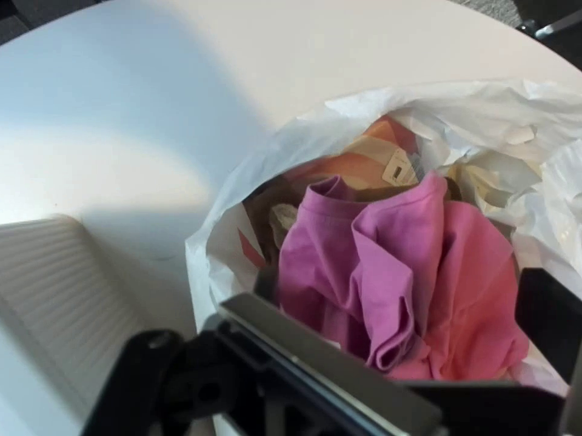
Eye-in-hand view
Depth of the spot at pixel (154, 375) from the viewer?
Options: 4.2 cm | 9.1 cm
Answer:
9.1 cm
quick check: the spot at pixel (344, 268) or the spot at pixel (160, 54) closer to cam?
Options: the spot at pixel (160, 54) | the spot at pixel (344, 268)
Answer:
the spot at pixel (344, 268)
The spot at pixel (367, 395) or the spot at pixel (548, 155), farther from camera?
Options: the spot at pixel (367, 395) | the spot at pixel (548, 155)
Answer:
the spot at pixel (548, 155)
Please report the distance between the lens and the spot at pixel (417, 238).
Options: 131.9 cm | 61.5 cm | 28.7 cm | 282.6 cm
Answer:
28.7 cm
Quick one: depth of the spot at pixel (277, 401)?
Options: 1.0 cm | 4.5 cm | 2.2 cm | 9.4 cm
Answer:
9.4 cm
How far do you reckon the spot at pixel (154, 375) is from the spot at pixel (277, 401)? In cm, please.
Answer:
2.6 cm
